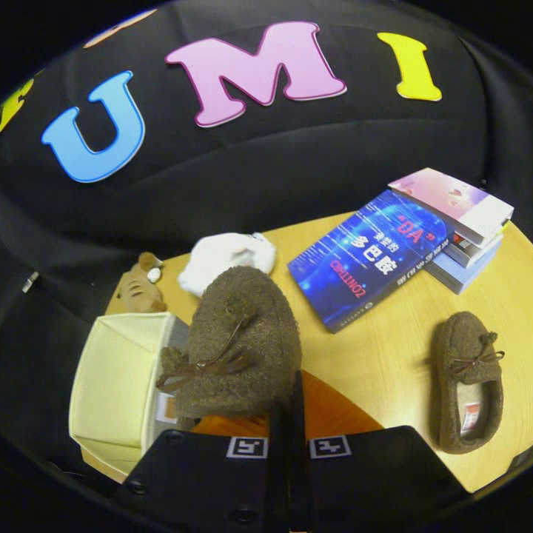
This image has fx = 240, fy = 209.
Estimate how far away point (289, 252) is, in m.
0.550
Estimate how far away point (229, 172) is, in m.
0.542
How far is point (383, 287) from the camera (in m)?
0.342
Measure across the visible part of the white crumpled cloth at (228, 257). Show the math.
Actual size ≈ 19.4 cm
Edges: (177, 276), (271, 242)
Size in pixels = √((271 - 177)² + (276 - 242)²) = 100 px
